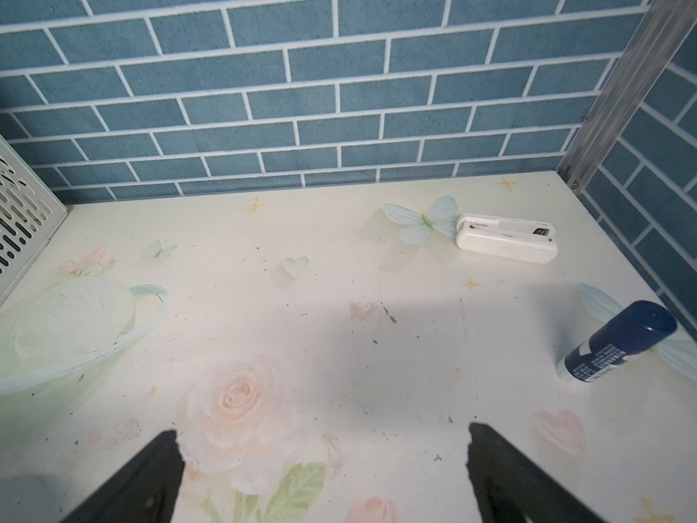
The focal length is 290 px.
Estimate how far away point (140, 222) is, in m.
0.454
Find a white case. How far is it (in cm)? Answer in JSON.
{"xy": [514, 238], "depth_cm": 34.2}
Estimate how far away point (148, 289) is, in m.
0.375
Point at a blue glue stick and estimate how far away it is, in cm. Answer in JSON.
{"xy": [644, 324], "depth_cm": 20.0}
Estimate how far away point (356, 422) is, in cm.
26.4
